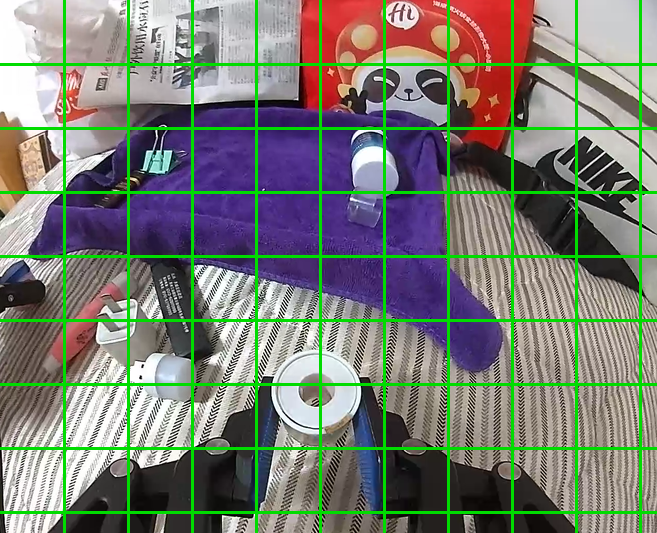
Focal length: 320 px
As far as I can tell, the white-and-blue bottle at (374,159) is 23.2 cm from the camera.
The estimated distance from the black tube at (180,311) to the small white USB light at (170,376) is 4.6 cm.
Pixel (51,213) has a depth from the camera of 20.8 cm.
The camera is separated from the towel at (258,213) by 23.8 cm.
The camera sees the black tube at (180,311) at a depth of 16.6 cm.
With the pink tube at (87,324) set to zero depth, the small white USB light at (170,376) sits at -2.7 cm.
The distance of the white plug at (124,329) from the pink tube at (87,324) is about 5.0 cm.
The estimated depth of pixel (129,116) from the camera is 35.2 cm.
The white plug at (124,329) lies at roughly 13.8 cm from the camera.
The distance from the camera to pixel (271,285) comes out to 19.4 cm.
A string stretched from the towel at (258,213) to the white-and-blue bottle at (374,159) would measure 9.8 cm.
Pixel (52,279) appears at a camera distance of 19.8 cm.
